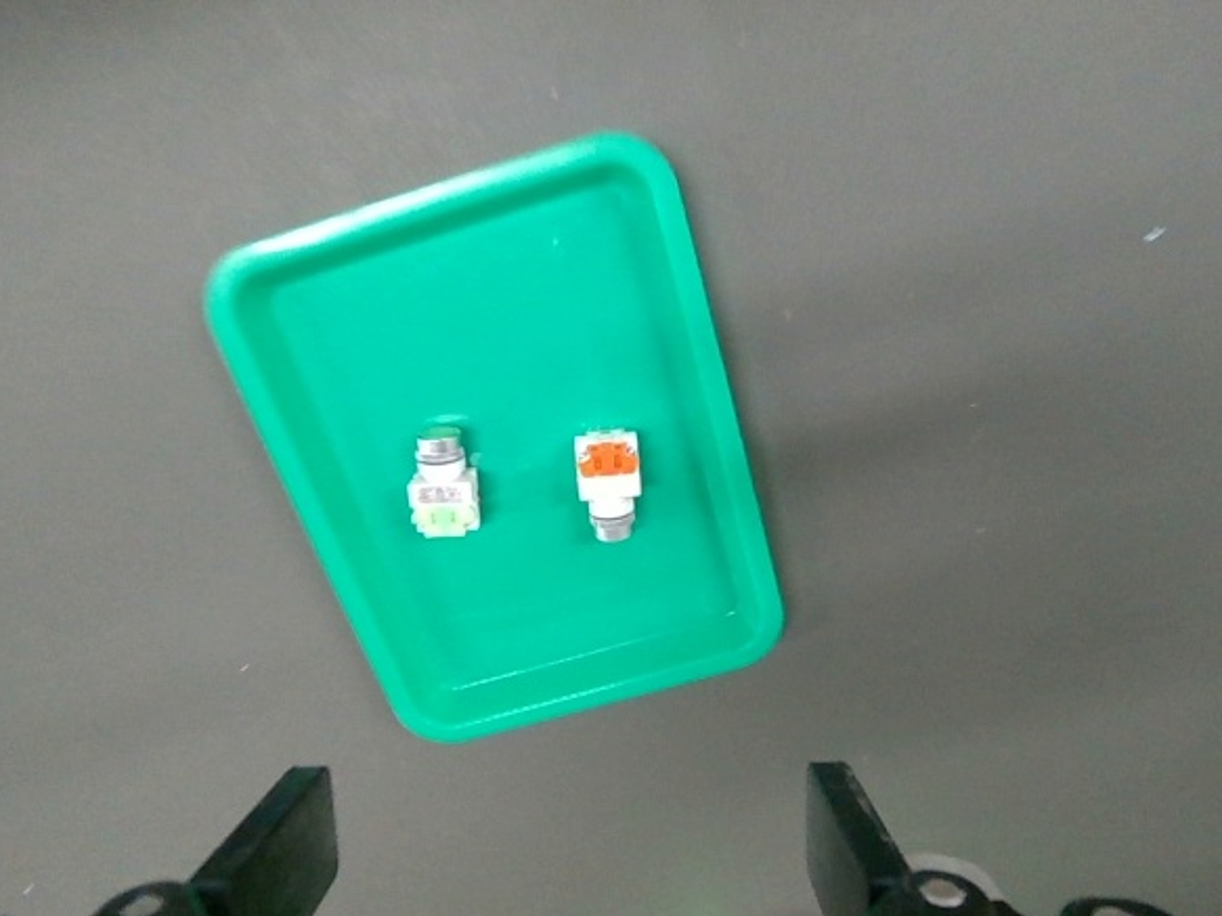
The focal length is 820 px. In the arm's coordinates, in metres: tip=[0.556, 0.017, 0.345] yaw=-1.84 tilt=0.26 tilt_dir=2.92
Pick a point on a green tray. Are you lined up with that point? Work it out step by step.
Green tray: pixel (518, 302)
Spot straight below the gripper: (598, 417)
Error right in the image ~ -0.044 m
Error up in the image ~ 0.070 m
Image right, in the arm's axes = (cos(yaw), sin(yaw)) = (cos(-1.84), sin(-1.84)) = (-0.266, -0.964)
Image up, in the arm's axes = (-sin(yaw), cos(yaw)) = (0.964, -0.266)
Move = error right * image right + error up * image up = -0.044 * (-0.266, -0.964) + 0.070 * (0.964, -0.266) = (0.079, 0.024) m
Target = tip + move = (0.556, 0.017) + (0.079, 0.024) = (0.635, 0.041) m
Distance to move = sqrt(0.079**2 + 0.024**2) = 0.083 m
Lined up (within 0.02 m)? 0.083 >= 0.02, so no
